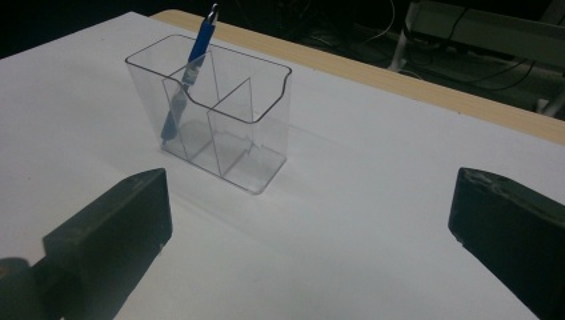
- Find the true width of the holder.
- 5.3 inches.
